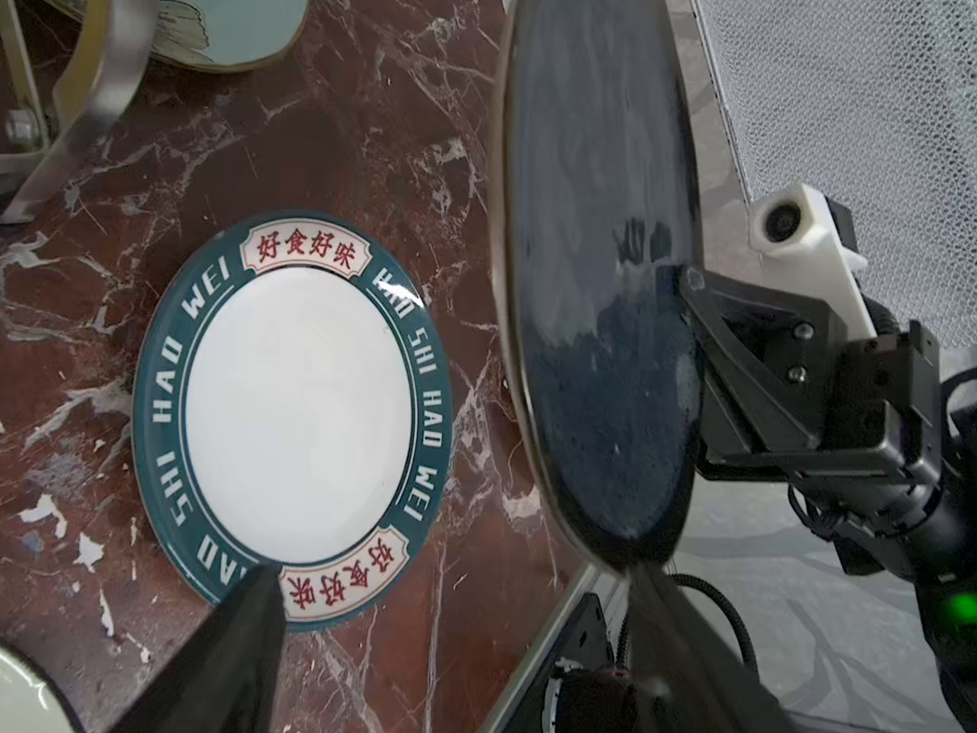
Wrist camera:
Query: fingertips to the teal-rimmed white plate at <293, 420>, forward component along the approach axis only? Use a full sentence.
Result: Moving straight along its axis, the tool tip reaches the level of the teal-rimmed white plate at <293, 420> after 171 millimetres.
Query: Is the teal-rimmed white plate at <293, 420> sitting left or right of the fingertips? Use a full sentence.
Result: To reach the teal-rimmed white plate at <293, 420>, the hand has to go left.
